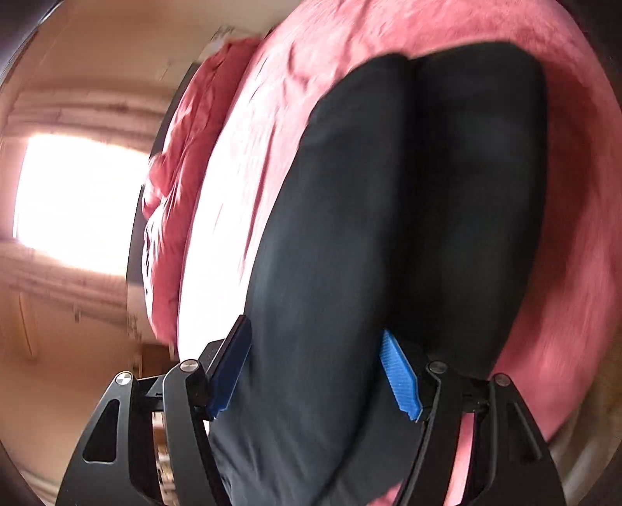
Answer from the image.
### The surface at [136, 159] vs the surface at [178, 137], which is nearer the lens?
surface at [178, 137]

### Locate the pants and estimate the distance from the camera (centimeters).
[389, 218], 10.4 cm

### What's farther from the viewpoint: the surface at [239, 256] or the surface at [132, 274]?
surface at [132, 274]

